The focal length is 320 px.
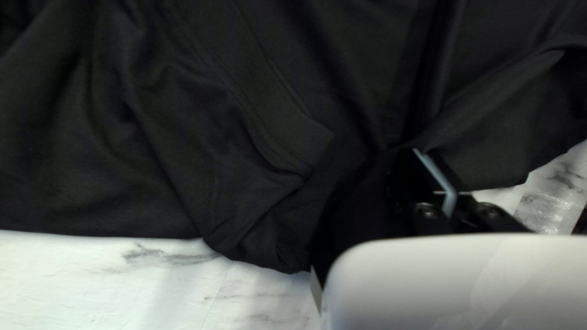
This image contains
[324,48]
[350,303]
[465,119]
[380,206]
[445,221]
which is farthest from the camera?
[324,48]

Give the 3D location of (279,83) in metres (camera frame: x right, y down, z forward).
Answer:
(-0.003, -0.052, 0.201)

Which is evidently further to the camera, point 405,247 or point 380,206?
point 380,206

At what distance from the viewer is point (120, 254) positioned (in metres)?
0.192

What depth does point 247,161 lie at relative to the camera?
20.1 cm

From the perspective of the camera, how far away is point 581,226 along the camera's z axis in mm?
448

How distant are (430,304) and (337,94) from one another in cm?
16.7

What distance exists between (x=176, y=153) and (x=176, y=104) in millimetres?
27

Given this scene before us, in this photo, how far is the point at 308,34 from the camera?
0.200 metres

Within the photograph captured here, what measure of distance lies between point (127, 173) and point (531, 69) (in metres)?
0.237

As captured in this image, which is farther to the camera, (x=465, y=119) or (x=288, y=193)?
(x=288, y=193)

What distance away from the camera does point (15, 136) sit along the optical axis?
0.494ft

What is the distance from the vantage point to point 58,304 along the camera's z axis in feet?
0.603

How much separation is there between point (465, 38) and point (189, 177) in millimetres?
183

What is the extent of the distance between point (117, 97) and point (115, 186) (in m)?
0.048

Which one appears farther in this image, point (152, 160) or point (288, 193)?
point (288, 193)

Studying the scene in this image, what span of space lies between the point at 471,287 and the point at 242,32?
0.170 m

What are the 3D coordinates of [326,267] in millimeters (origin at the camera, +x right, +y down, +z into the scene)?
(13, 31, 101)

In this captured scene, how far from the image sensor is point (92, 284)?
0.621 ft

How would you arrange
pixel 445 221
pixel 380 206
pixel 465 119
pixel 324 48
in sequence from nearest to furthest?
pixel 445 221 → pixel 380 206 → pixel 465 119 → pixel 324 48

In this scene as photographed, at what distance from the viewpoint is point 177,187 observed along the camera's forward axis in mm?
185

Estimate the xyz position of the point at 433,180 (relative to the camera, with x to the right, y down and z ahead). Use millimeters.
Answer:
(58, 5, 126)

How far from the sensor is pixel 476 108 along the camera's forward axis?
0.182m
